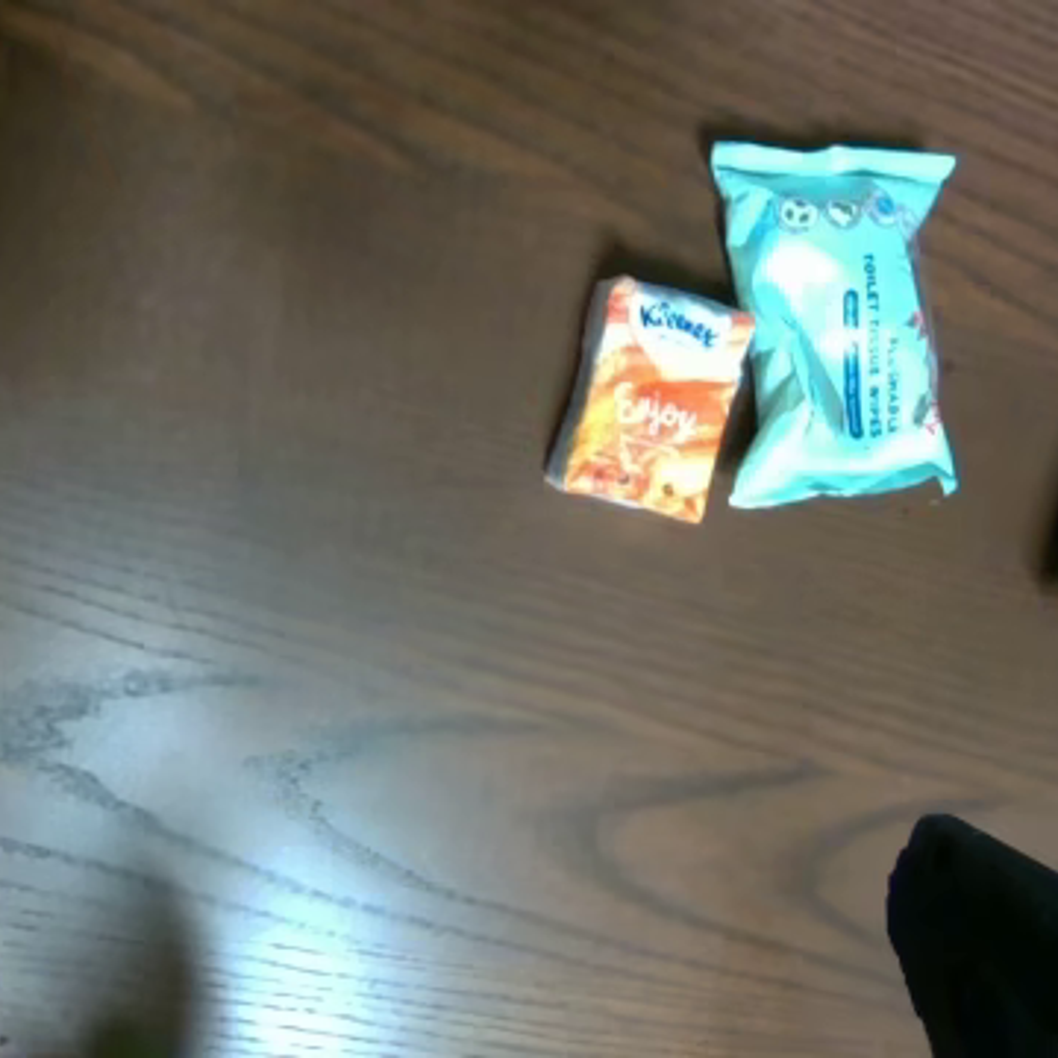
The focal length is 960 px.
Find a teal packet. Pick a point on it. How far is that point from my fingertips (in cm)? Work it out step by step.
Where the fingertips would meet: pixel (424, 869), depth ~ 9.5 cm
Teal packet: pixel (827, 207), depth ~ 31.0 cm
Forward = object depth - fingertip depth = 31.0 - 9.5 = 21.5 cm
Right of the fingertips ~ 12.9 cm
Down from the fingertips ~ -14.0 cm
Straight-line distance = sqrt(forward**2 + right**2 + down**2) = sqrt(21.5**2 + 12.9**2 + (-14.0)**2) = 28.7 cm
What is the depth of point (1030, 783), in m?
0.391
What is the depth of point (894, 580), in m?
0.369
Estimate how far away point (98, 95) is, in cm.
30.2
